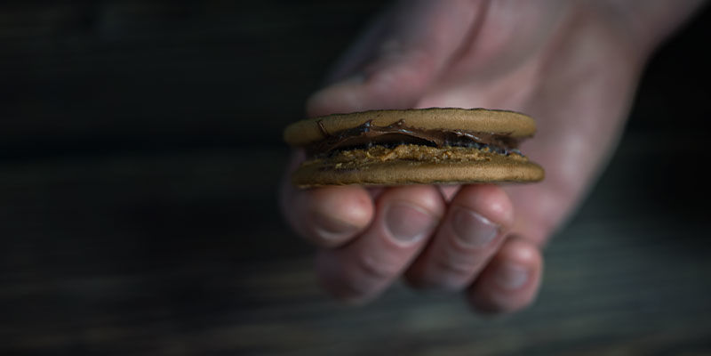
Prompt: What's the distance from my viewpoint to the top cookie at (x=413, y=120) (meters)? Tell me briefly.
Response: The top cookie at (x=413, y=120) sits 0.173 m from the camera.

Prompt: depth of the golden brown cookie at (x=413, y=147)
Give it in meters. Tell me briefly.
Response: The golden brown cookie at (x=413, y=147) appears at a camera distance of 0.183 m.

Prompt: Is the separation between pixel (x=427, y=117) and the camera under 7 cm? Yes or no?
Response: No

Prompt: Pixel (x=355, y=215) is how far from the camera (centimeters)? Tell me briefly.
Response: Along the camera's viewing axis, pixel (x=355, y=215) is 20.9 cm out.

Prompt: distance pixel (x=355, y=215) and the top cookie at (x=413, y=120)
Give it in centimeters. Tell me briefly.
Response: Pixel (x=355, y=215) and the top cookie at (x=413, y=120) sit about 4.7 cm from each other.

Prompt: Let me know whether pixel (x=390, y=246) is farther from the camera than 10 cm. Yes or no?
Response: Yes

